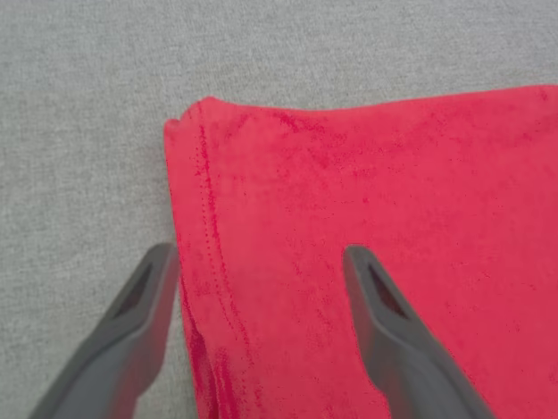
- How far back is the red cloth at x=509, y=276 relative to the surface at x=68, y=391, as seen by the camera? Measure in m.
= 0.120
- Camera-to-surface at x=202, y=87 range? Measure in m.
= 0.211
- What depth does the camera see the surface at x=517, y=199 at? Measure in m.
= 0.202
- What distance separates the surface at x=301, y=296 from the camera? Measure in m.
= 0.172
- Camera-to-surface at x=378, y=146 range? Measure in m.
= 0.205
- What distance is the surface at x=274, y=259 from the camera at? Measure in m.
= 0.177
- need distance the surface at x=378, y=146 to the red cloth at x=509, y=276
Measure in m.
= 0.080
